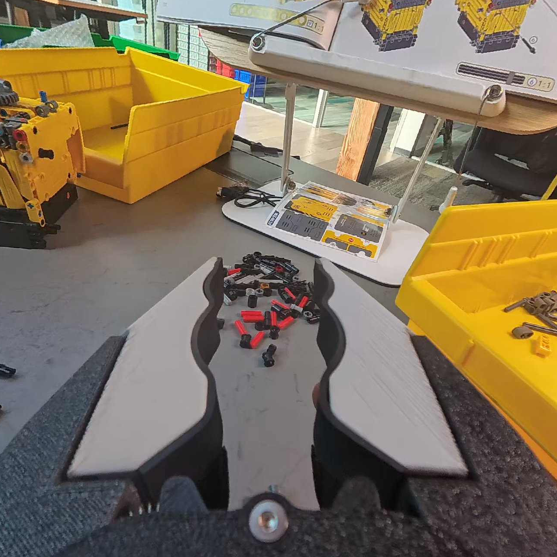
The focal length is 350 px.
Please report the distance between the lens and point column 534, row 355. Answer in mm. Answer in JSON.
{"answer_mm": 279}
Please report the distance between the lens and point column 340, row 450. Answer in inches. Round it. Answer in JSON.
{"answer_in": 3}
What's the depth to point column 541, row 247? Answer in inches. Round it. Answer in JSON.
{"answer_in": 12}
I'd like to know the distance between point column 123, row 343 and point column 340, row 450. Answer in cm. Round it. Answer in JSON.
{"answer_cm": 6}
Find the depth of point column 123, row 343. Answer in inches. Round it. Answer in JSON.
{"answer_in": 3}
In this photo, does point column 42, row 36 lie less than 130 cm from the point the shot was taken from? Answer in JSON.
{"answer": true}
